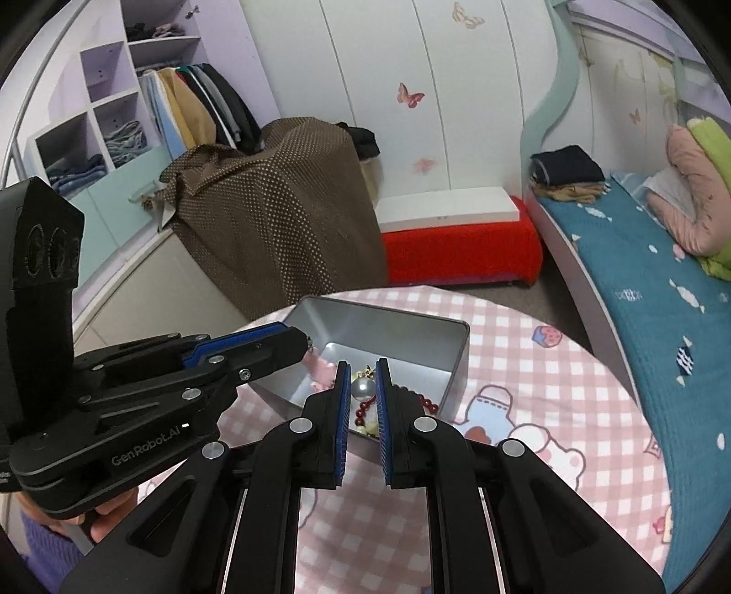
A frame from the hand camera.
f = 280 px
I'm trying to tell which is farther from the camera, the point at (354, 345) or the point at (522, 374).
the point at (354, 345)
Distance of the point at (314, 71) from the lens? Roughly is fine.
0.98 m
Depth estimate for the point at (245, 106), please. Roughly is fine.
1.01 m
